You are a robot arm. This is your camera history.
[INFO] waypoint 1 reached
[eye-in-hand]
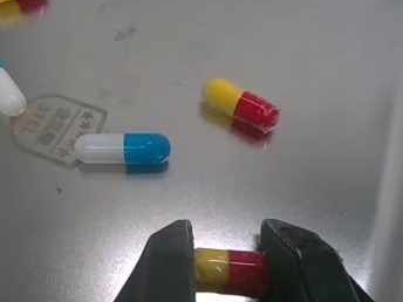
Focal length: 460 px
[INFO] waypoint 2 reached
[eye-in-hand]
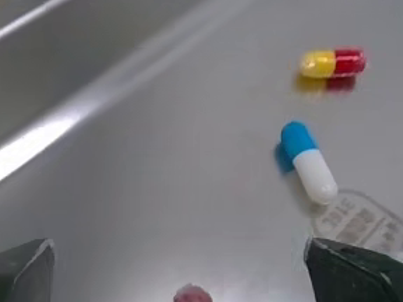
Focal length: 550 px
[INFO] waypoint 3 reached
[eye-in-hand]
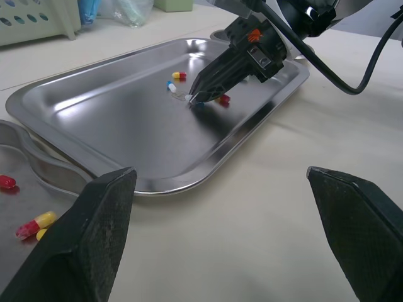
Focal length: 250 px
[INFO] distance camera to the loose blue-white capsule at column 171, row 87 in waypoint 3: 302 millimetres
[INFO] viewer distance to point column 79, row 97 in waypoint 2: 151 millimetres
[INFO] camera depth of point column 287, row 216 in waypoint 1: 109 millimetres
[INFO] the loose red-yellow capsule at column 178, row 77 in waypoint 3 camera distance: 334 millimetres
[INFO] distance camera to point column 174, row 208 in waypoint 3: 160 millimetres
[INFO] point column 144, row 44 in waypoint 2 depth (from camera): 166 millimetres
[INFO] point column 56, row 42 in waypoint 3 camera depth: 419 millimetres
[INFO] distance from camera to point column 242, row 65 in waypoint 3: 227 millimetres
